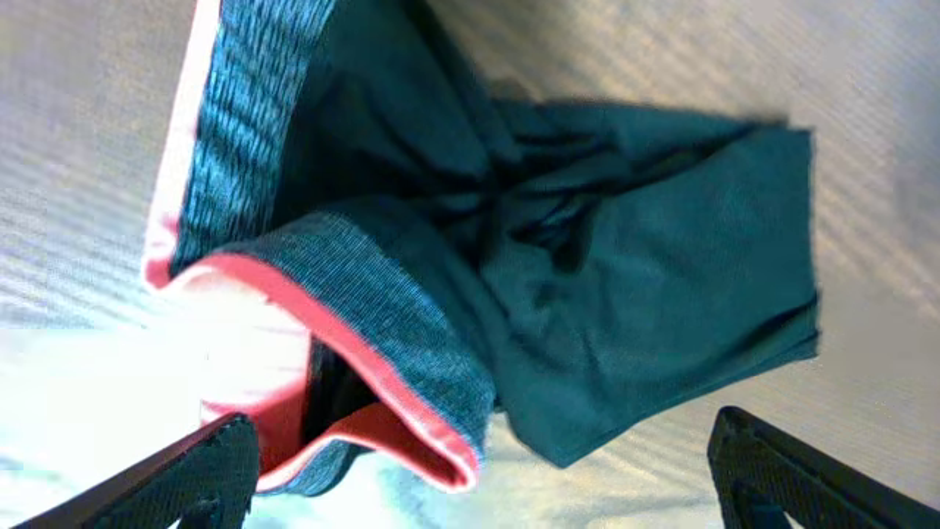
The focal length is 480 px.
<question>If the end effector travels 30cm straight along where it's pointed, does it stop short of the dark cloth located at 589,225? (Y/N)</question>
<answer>N</answer>
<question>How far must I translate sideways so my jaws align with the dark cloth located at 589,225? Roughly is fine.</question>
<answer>5cm to the right</answer>
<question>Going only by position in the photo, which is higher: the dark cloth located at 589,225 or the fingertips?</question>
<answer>the dark cloth located at 589,225</answer>
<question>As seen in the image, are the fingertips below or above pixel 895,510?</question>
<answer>above</answer>
